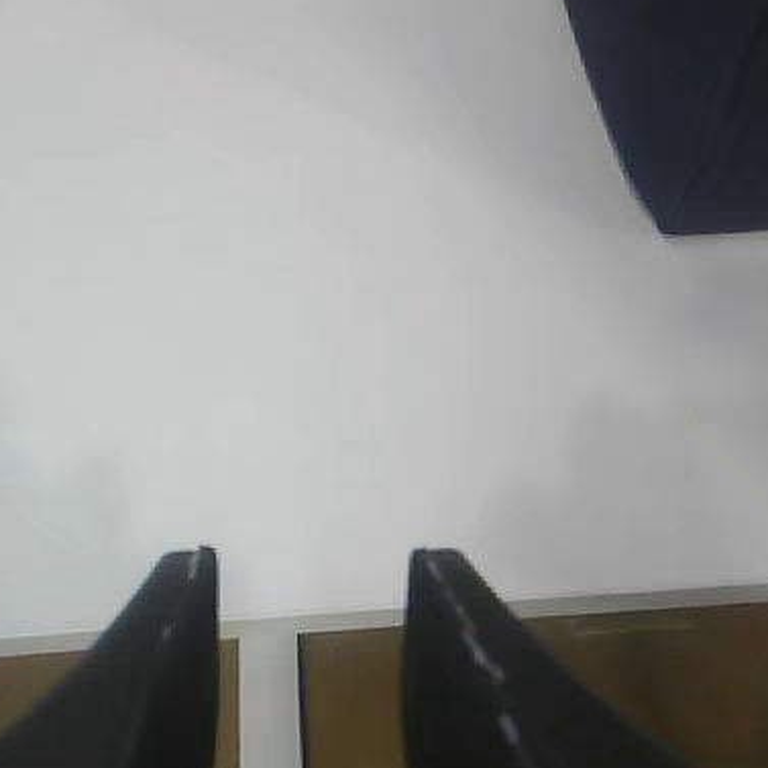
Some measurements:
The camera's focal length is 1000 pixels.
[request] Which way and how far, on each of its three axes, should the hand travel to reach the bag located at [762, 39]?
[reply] Right by 15.0 cm, up by 5.1 cm, forward by 24.7 cm.
